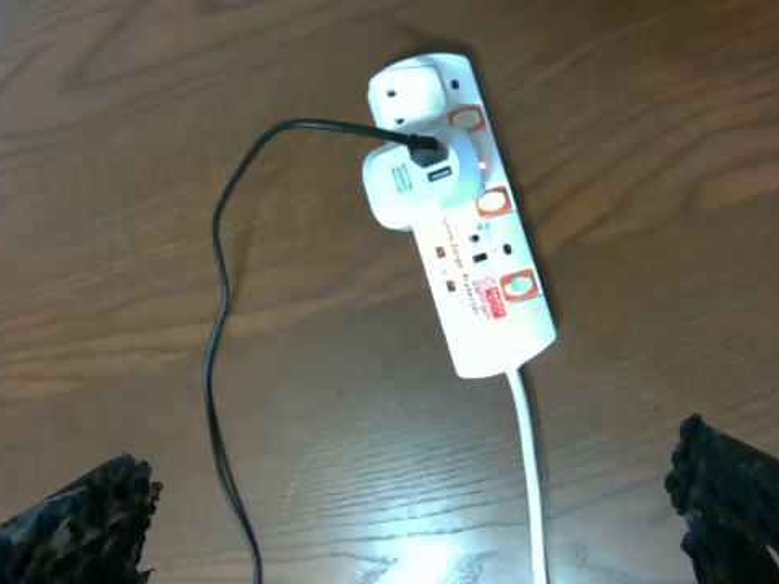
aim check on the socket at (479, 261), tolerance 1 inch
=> no
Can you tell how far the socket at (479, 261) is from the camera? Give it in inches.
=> 12.8 inches
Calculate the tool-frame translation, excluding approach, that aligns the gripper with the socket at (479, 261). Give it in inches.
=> right 2.1 inches / down 1.9 inches
